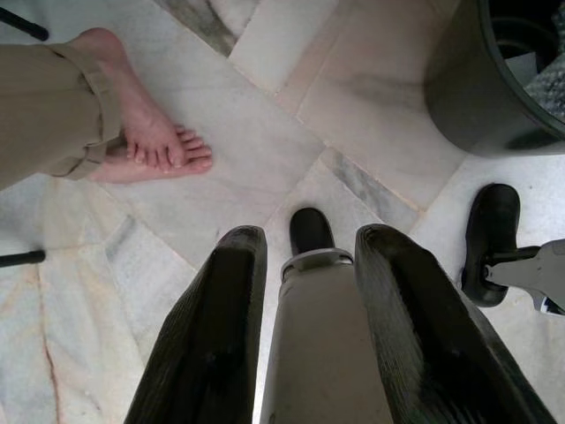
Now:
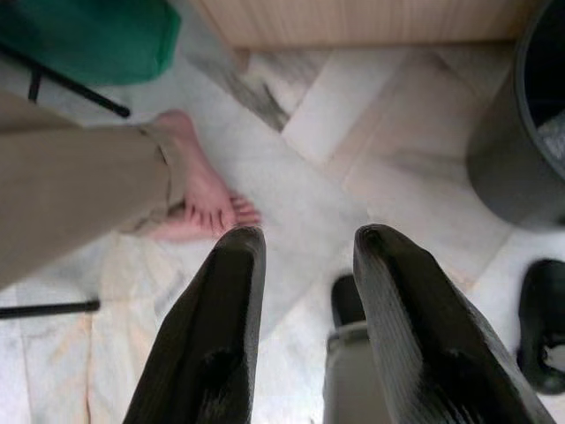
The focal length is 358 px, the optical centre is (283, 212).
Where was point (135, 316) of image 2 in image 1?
[86, 263]
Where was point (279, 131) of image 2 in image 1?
[226, 55]
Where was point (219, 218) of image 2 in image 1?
[166, 156]
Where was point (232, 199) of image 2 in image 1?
[179, 134]
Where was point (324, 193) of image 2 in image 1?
[278, 124]
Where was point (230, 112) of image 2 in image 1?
[169, 33]
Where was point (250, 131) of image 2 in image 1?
[193, 55]
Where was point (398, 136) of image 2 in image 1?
[355, 59]
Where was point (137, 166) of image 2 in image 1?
[57, 98]
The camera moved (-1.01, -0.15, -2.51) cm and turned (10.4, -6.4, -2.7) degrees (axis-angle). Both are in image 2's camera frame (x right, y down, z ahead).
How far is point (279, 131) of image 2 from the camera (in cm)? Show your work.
Match in image 1: (226, 55)
Lens distortion: small
With the camera's turn undone = (226, 55) rotated by (-10.4, 6.4, 2.7) degrees = (274, 127)
Disparity in x = 274 - 279 = -5 px, too small to triangulate
Estimated depth: about 70.6 cm
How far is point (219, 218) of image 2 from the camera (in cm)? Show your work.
Match in image 1: (166, 156)
Lens distortion: small
With the camera's turn undone = (166, 156) rotated by (-10.4, 6.4, 2.7) degrees = (211, 218)
Disparity in x = 211 - 219 = -8 px, too small to triangulate
Estimated depth: about 66.4 cm
